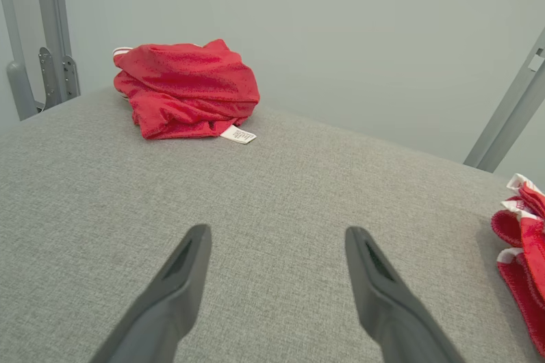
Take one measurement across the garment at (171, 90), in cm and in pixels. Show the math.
Physical size ~ 13.9 cm
Endpoints: (125, 94), (256, 84)
Apparent size = sqrt((256 - 125)**2 + (94 - 84)**2) = 131 px
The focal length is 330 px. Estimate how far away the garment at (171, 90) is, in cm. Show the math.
Distance = focal length * physical size / apparent size = 330 * 13.9 / 131 = 35.0 cm
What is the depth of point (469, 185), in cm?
37.1
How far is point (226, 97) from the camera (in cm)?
34.1
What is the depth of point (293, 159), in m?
0.34
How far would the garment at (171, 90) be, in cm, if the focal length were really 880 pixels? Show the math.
Distance = focal length * physical size / apparent size = 880 * 13.9 / 131 = 93.4 cm
